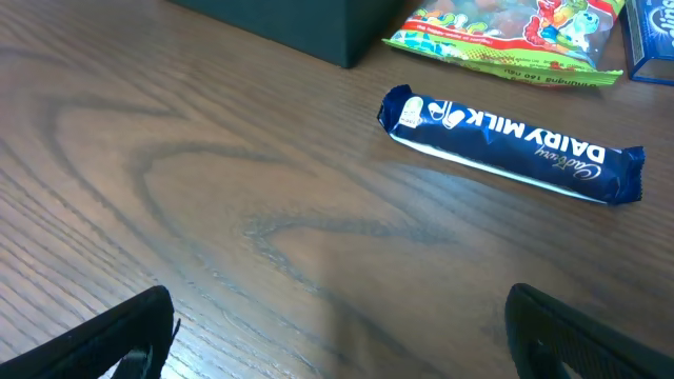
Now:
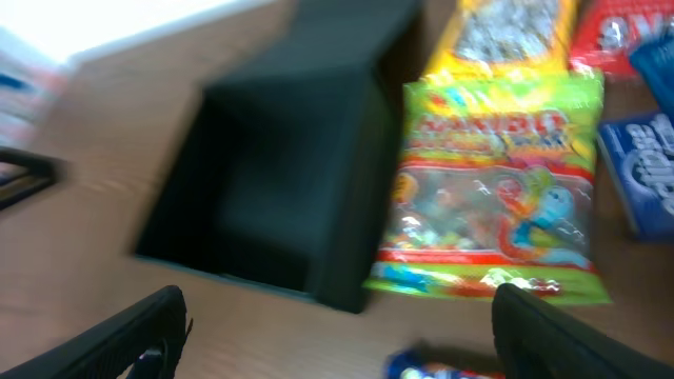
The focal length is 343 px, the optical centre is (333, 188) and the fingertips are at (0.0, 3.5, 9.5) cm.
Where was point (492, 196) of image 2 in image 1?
[530, 6]
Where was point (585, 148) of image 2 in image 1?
out of view
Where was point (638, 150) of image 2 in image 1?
[665, 7]
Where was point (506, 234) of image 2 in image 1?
[535, 28]
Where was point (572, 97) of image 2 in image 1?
out of view
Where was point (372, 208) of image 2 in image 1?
out of view
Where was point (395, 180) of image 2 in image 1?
out of view
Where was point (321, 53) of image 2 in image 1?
out of view
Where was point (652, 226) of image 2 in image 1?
[657, 53]
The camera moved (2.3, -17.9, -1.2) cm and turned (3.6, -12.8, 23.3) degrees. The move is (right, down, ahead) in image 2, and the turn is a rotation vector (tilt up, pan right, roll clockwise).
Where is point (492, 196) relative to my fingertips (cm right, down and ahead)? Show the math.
Same point in image 1: (530, 6)
Lens distortion: small
Without the rotation = (530, 6) rotated by (-3.6, 12.8, -23.3) degrees = (535, -75)
Parallax in y = -75 - 196 = -271 px
Pixels from centre = -75 - 188 = -263 px
Depth = (focal length · move down - pixels from centre · move ahead) / parallax = (343 · (-17.9) - (-263) · (-1.2)) / (-271) = (-6139.7 - 315.6) / (-271) = -6455.3 / (-271) = 23.8 cm
Right of the camera = (x - centre x) · depth / focal length = (492 - 333) · 23.8 / 343 = 11.0 cm
Down from the camera = (y - centre y) · depth / focal length = (196 - 188) · 23.8 / 343 = 0.6 cm
Offset = (right, down, depth) - fingertips = (11.0, 0.6, 23.8) - (0.0, 3.5, 9.5) = (11.0, -2.9, 14.3) cm
Between the fingers? no
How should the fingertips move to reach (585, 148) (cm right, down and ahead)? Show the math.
Same point in image 1: out of view, so can't triangulate
Estimated depth ≈ 22.6 cm
Right of the camera ≈ 16.8 cm
Down from the camera ≈ -2.6 cm
Offset = (right, down, depth) - fingertips = (16.8, -2.6, 22.6) - (0.0, 3.5, 9.5) = (16.8, -6.1, 13.1) cm
Between the fingers? no
